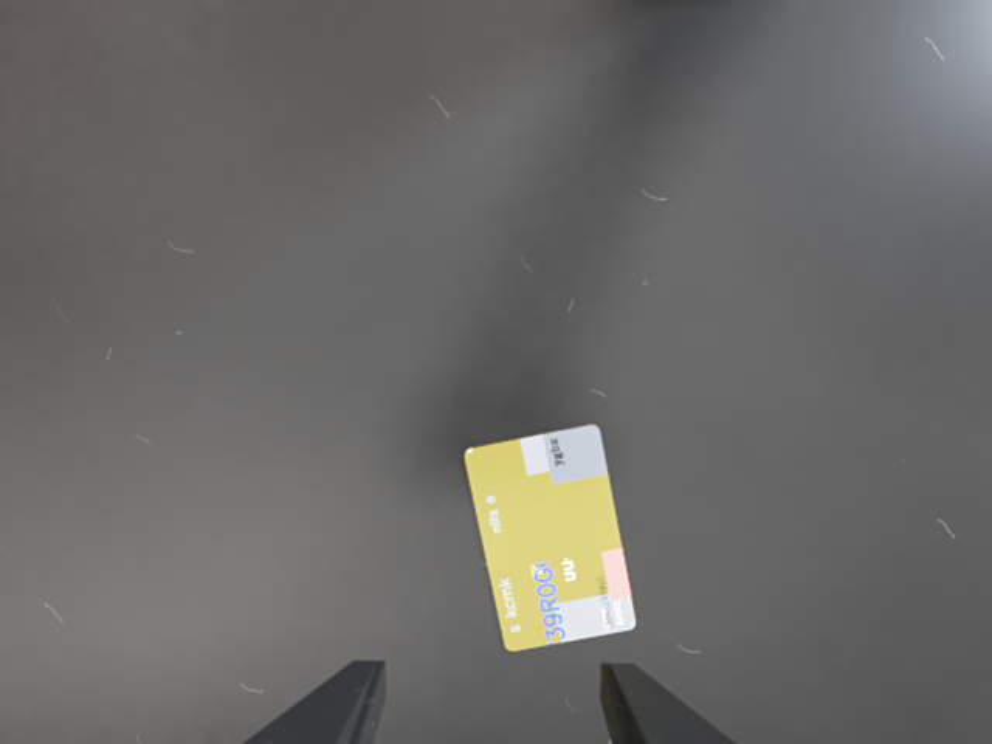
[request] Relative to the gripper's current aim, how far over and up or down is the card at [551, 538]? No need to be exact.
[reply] Right: 0.02 m / up: 0.01 m.
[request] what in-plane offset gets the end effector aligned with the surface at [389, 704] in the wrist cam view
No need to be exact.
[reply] Left: 0.04 m / down: 0.07 m.
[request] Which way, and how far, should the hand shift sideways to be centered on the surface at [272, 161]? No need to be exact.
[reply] Left: 0.08 m.
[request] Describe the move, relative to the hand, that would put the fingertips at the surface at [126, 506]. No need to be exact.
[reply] Left: 0.15 m / up: 0.02 m / forward: 0.09 m.
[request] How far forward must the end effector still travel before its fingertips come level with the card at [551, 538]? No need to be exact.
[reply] Roughly 0.09 m.
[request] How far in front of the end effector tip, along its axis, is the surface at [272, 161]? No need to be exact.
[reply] Roughly 0.08 m.
